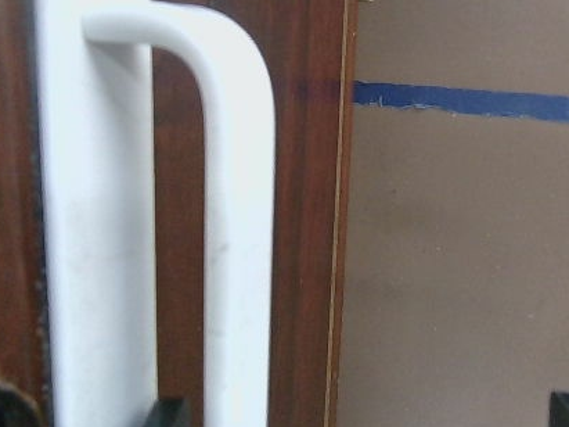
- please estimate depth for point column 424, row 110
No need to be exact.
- approximately 25 cm
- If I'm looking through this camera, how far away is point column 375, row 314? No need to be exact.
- approximately 28 cm
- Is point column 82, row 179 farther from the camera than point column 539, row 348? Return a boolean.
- false
